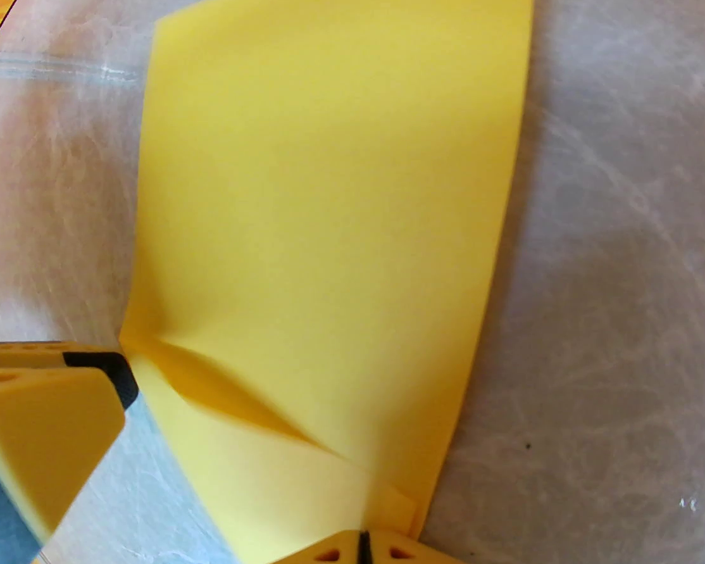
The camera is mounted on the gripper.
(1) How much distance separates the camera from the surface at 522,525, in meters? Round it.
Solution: 0.07 meters
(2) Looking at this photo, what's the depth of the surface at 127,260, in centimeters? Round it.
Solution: 12 centimeters
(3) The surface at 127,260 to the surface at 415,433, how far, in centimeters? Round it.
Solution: 10 centimeters
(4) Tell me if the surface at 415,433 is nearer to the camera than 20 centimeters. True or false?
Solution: true
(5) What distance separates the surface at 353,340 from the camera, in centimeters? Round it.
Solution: 8 centimeters
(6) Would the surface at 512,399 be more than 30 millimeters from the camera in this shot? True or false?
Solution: true
